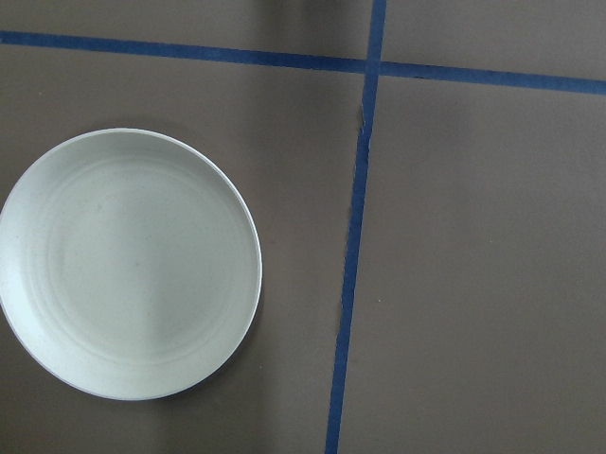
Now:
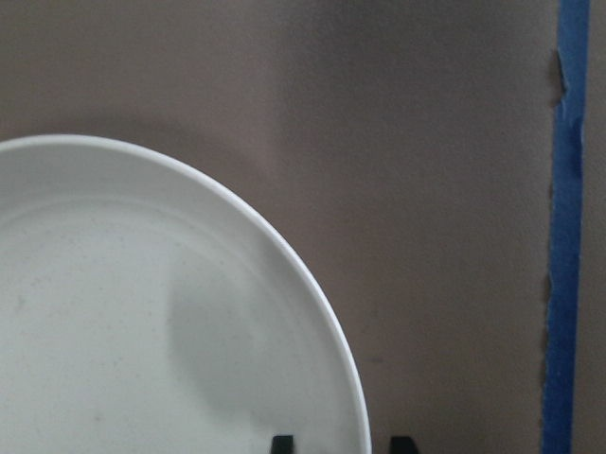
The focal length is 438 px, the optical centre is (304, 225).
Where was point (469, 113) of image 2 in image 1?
[320, 131]
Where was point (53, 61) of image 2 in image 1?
[120, 85]
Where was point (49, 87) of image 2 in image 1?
[118, 98]
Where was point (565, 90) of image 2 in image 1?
[363, 123]
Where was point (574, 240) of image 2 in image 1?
[362, 192]
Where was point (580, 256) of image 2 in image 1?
[365, 199]
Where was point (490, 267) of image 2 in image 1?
[326, 201]
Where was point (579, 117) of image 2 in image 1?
[368, 137]
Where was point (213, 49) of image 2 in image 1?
[203, 88]
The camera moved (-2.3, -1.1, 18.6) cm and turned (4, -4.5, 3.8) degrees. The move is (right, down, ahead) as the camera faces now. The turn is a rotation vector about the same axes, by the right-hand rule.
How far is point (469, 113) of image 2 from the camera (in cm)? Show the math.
Same point in image 1: (320, 131)
Lens distortion: small
Without the rotation = (320, 131) rotated by (-4, 4.5, -3.8) degrees = (349, 160)
Parallax in x = 349 − 469 = -120 px
Pixels from centre = 349 − 304 = 45 px
Depth = (focal length × move right − pixels from centre × move ahead) ÷ parallax = (438 × (-2.3) − 45 × 18.6) ÷ (-120) = (-1007.4 − 837) ÷ (-120) = -1844.4 ÷ (-120) = 15.4 cm
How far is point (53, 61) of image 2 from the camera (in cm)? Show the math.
Same point in image 1: (120, 85)
Lens distortion: small
Without the rotation = (120, 85) rotated by (-4, 4.5, -3.8) degrees = (155, 132)
Parallax in x = 155 − 53 = 102 px
Pixels from centre = 155 − 304 = -149 px
Depth = (focal length × move right − pixels from centre × move ahead) ÷ parallax = (438 × (-2.3) − (-149) × 18.6) ÷ 102 = (-1007.4 − (-2771.4)) ÷ 102 = 1764 ÷ 102 = 17.3 cm
